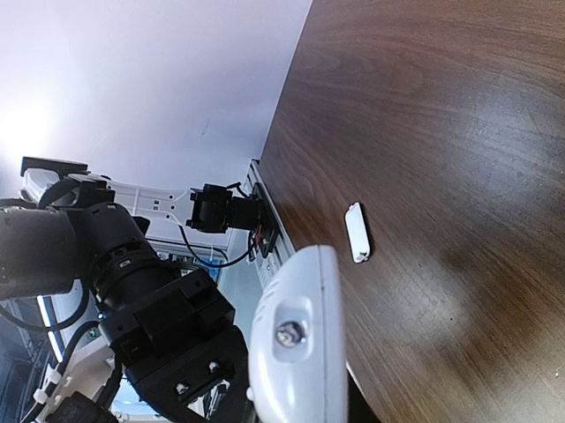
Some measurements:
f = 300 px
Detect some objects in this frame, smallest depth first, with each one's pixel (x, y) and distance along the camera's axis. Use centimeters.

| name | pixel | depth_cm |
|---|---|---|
| small white plastic piece | [297, 359] | 4.8 |
| small white plastic piece | [360, 248] | 28.6 |

